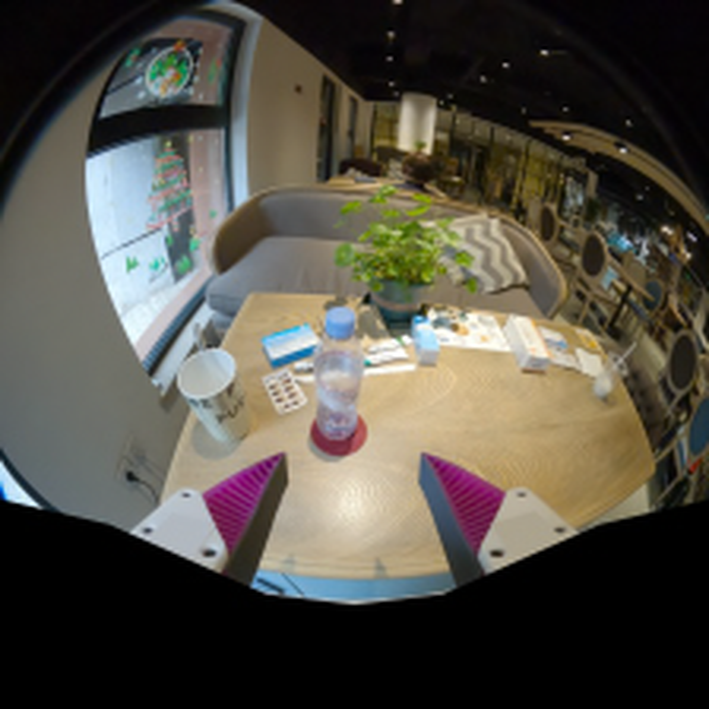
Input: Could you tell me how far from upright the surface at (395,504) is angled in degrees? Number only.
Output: 90
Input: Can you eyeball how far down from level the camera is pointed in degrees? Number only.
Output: 44
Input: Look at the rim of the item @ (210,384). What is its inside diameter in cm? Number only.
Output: 8.4
